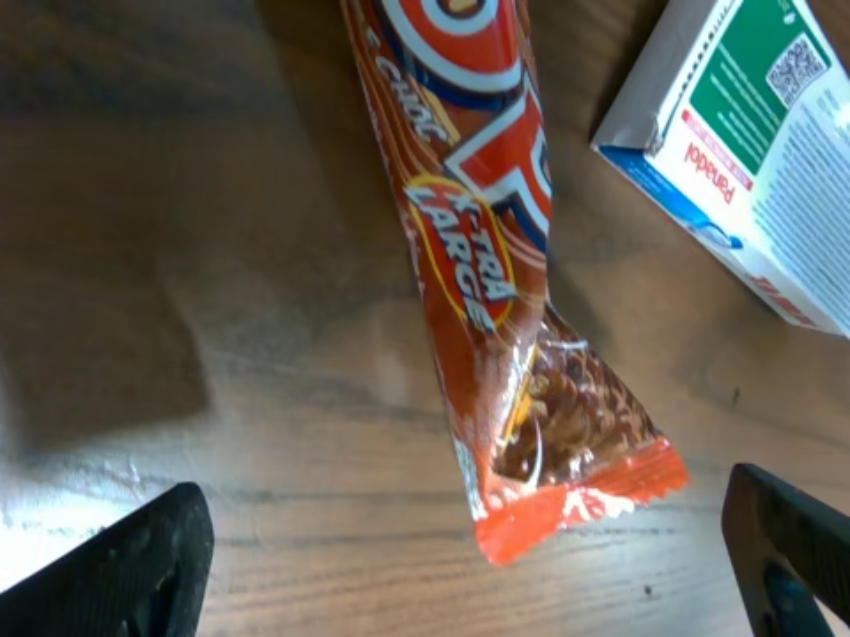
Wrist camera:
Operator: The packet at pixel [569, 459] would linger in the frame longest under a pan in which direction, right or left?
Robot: Right
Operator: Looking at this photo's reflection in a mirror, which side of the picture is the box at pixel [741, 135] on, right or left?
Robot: Left
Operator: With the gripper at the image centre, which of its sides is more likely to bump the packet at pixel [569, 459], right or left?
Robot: Right
